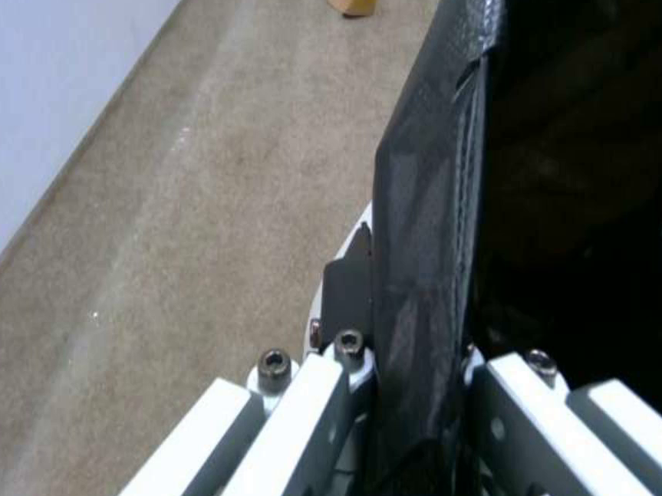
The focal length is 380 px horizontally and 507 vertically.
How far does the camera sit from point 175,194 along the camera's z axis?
631 millimetres

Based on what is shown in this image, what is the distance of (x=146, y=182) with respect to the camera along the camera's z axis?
64.5 centimetres

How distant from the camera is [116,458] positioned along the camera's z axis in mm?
410

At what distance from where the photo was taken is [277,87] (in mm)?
806

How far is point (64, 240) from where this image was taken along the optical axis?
57.8cm

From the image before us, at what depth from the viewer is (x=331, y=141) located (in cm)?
70.4

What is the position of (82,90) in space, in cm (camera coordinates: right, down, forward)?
(-44.4, -21.2, 67.7)

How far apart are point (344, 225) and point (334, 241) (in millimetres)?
31

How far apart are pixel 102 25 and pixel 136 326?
488 mm

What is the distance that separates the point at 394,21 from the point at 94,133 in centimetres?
72.7

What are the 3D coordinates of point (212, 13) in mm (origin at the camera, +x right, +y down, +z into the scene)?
(-312, -467, 997)

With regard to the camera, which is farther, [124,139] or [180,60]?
[180,60]

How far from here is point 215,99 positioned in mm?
781

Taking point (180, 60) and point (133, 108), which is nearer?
point (133, 108)

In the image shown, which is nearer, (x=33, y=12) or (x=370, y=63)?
(x=33, y=12)

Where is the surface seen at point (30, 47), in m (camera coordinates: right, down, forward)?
(-0.452, -0.226, 0.573)

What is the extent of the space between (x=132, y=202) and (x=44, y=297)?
16.1 cm

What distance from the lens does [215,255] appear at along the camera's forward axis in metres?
0.56

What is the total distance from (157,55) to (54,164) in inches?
13.71

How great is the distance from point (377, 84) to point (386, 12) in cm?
28.8

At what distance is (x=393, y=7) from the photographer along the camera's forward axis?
1.02 metres

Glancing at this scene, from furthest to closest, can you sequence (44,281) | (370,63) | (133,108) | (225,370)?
(370,63), (133,108), (44,281), (225,370)

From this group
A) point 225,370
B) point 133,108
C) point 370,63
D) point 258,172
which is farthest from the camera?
point 370,63
